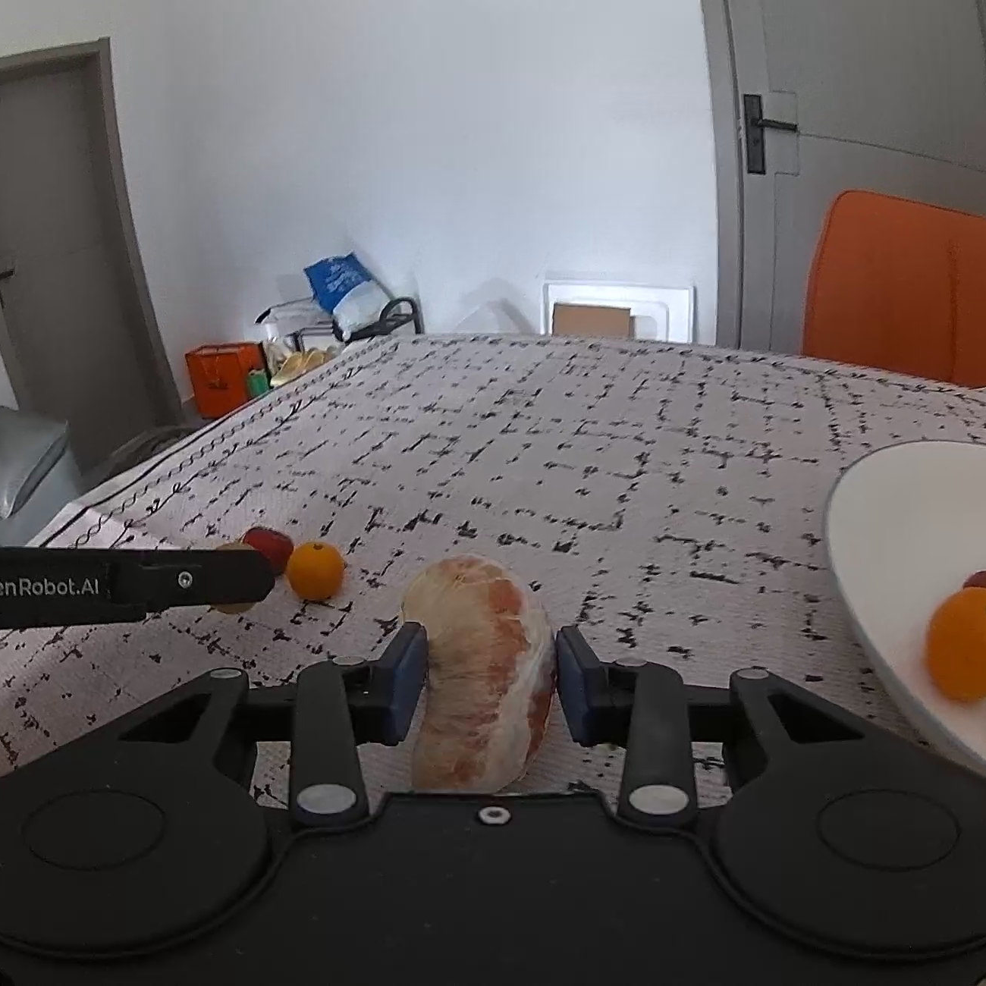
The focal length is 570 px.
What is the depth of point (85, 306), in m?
1.934
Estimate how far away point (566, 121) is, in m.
1.373
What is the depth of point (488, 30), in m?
1.276
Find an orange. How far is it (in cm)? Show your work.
Position in the image: (315, 566)
Endpoints: (308, 601), (322, 542)
Apparent size = √((322 - 308)² + (601 - 542)²) = 61 px
Actual size ≈ 2.5 cm
Distance = focal length · actual size / apparent size = 570 · 2.5 / 61 = 23.4 cm
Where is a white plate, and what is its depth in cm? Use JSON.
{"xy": [922, 515], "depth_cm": 19.6}
